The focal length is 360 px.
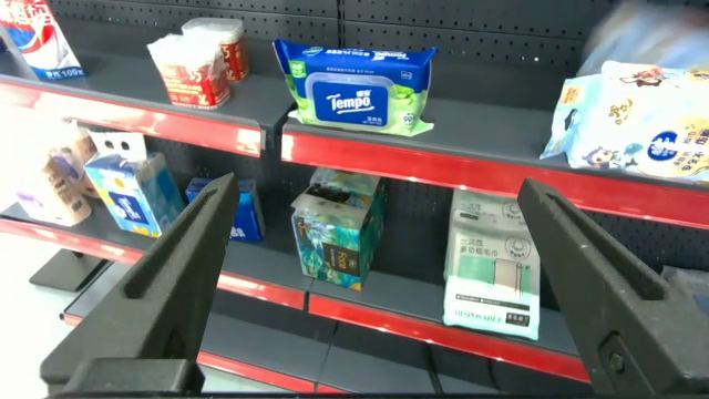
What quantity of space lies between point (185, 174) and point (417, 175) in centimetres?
76.6

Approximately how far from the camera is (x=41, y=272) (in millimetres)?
1231

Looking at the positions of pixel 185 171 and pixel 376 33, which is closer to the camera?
pixel 376 33

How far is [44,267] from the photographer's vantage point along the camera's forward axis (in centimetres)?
124.4

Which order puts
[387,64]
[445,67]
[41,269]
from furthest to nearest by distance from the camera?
1. [41,269]
2. [445,67]
3. [387,64]

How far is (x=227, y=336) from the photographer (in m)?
1.01

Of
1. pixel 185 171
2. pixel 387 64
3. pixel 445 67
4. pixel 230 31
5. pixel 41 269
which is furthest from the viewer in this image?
pixel 41 269

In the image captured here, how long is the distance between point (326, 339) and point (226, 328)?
282 mm

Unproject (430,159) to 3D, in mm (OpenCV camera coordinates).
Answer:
(93, -58, 457)

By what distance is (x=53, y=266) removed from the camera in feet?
4.09

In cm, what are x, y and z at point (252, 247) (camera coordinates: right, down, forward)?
(-23.2, 9.4, 82.3)

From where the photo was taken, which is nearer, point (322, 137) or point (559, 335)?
point (322, 137)

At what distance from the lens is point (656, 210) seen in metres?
0.42

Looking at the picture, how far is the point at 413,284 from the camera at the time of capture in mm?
769

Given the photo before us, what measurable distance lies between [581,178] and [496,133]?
0.12 metres

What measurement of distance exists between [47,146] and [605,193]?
1.00 metres

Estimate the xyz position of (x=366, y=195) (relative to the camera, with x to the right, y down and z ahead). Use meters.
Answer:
(0.020, -0.019, 0.689)

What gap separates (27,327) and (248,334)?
27.86 inches

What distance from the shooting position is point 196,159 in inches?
37.90

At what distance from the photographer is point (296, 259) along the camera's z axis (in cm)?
80.2

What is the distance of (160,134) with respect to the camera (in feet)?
1.72

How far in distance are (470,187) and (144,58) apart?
1.933 feet

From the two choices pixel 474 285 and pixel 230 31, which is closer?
pixel 230 31
